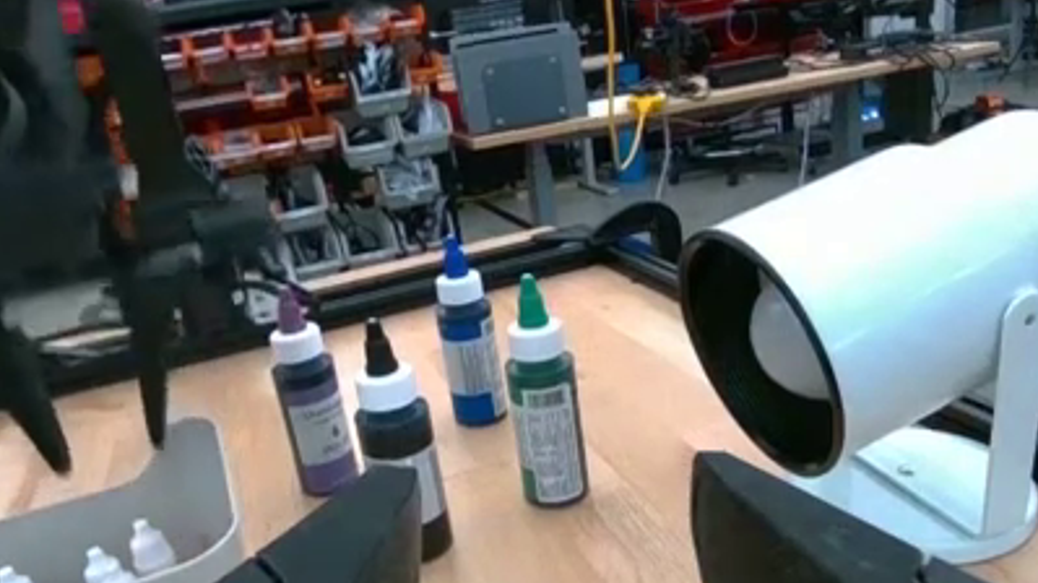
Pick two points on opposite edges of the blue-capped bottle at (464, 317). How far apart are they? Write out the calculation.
Actual span ≈ 12.0 cm
Edge pixels: (452, 237), (481, 425)
Span in the image = √((481 - 452)² + (425 - 237)²) = 190 px
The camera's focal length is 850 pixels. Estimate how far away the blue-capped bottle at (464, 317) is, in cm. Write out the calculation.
Depth = focal length × actual span / span in the image = 850 × 12.0 / 190 = 53.7 cm
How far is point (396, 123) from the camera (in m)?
2.342
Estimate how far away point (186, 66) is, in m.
2.209
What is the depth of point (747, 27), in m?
3.308
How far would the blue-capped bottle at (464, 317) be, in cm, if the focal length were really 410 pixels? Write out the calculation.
Depth = focal length × actual span / span in the image = 410 × 12.0 / 190 = 25.9 cm
